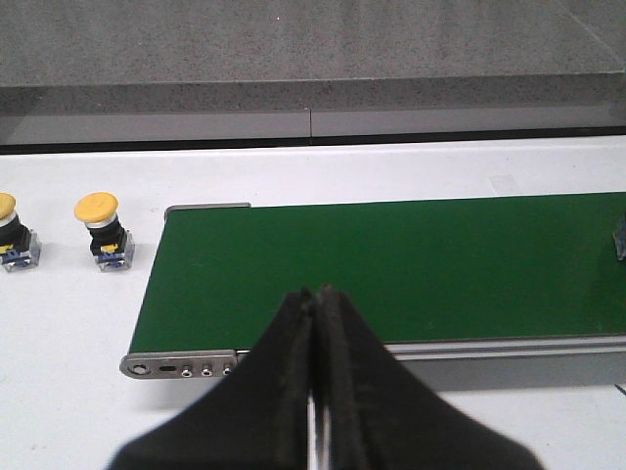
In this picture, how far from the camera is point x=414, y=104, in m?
That's 0.593 m.
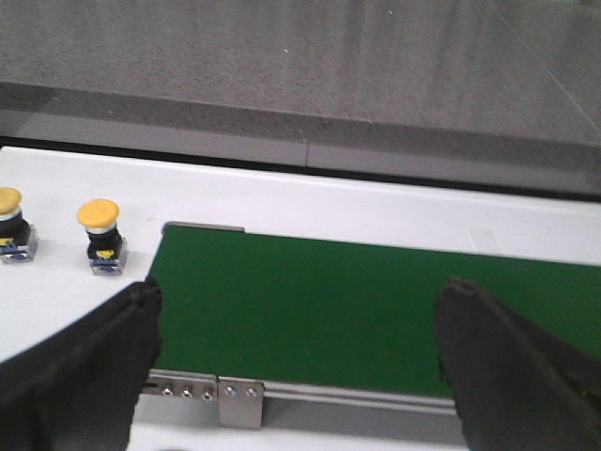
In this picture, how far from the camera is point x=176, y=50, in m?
That's 0.686 m.
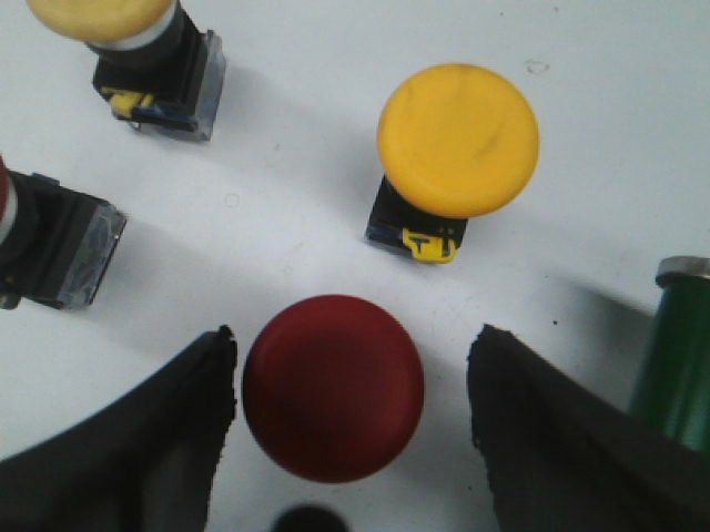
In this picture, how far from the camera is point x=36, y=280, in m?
That's 0.156 m.
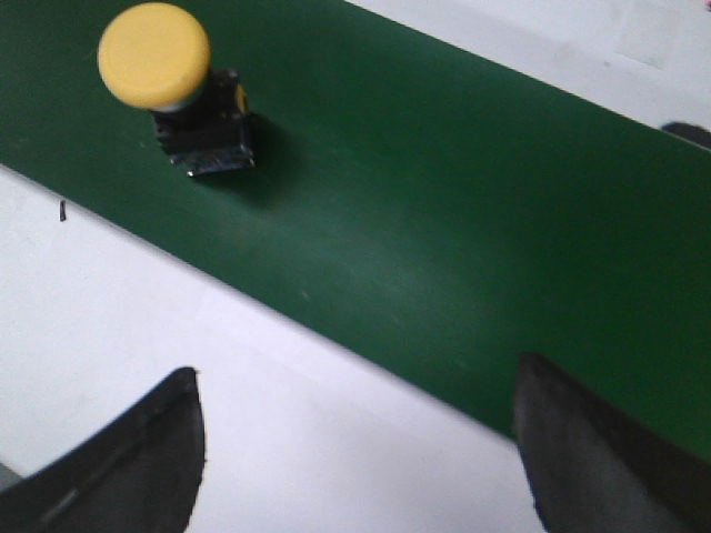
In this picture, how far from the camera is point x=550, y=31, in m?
That's 0.336 m.
